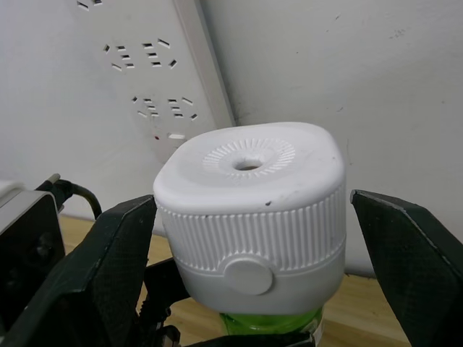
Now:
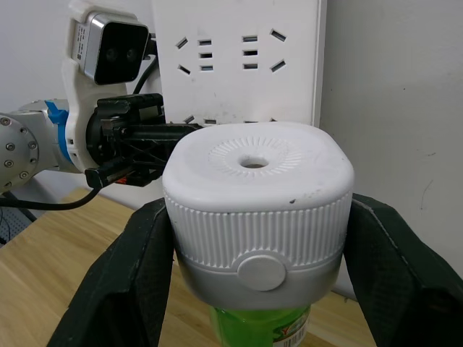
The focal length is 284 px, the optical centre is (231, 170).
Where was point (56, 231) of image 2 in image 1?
hidden
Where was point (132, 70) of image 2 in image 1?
moved
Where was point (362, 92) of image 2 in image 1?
[266, 61]
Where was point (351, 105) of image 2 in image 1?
[260, 75]
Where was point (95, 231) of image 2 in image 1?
hidden
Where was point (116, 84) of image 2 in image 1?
moved
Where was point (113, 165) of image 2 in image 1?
moved
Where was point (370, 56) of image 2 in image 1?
[261, 25]
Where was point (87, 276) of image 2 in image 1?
on the gripper
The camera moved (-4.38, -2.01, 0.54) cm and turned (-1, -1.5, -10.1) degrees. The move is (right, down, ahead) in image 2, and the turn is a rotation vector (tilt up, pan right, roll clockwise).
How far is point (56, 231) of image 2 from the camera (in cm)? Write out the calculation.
In image 1: hidden, so can't triangulate
Estimated depth ≈ 52.9 cm
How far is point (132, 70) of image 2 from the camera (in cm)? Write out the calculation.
In image 1: it moved, so can't triangulate
Estimated depth ≈ 19.7 cm
